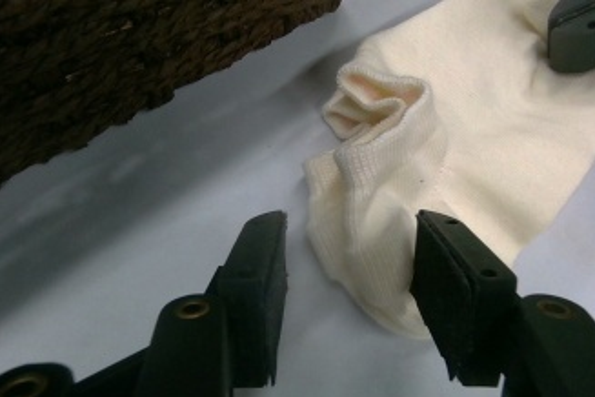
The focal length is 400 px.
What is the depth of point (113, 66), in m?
0.100
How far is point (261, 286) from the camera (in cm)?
6.8
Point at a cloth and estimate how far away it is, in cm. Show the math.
Position in the image: (472, 132)
Edge pixels: (338, 72), (550, 221)
Size in pixels = √((550 − 338)² + (221 − 72)²) = 259 px
Actual size ≈ 7.4 cm
Depth = focal length × actual size / size in pixels = 400 × 7.4 / 259 = 11.4 cm
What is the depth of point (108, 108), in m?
0.107
